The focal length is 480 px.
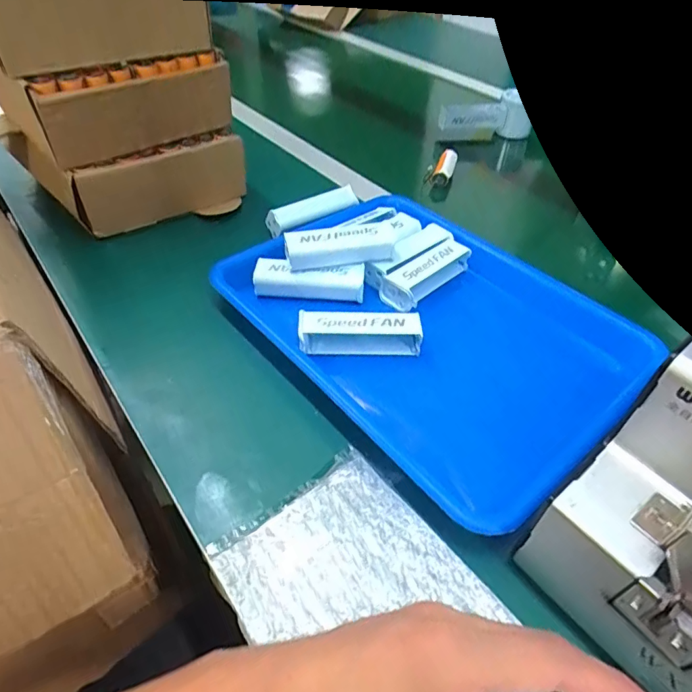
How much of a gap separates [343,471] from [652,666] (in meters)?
0.191

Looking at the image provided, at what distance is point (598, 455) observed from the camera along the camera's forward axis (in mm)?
254

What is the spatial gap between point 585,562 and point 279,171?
20.59 inches

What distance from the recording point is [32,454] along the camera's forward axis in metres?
0.280

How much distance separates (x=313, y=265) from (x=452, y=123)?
1.396 feet

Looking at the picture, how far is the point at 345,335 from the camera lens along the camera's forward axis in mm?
395

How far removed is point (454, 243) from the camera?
1.585 feet

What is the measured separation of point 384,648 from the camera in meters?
0.186

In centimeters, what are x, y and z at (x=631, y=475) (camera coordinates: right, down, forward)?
(14.5, 6.6, 24.5)

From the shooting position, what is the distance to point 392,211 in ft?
1.686

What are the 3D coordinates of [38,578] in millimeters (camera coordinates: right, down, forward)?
(-184, 139, 288)

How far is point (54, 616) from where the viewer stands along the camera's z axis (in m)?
0.298

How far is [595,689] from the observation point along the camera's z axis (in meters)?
0.180

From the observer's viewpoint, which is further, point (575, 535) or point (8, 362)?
point (8, 362)

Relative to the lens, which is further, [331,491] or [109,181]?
[109,181]

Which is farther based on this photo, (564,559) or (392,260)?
(392,260)

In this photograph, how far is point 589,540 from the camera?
22.9 cm

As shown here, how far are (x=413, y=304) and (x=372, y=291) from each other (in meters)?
0.044

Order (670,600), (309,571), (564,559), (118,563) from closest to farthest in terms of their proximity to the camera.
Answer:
(670,600) < (564,559) < (309,571) < (118,563)

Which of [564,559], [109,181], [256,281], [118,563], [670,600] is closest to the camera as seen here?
[670,600]

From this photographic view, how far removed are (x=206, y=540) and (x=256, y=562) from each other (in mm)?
36

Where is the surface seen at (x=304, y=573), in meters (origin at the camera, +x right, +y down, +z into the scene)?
(-0.024, 0.132, 0.279)

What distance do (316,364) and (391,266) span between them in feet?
0.399
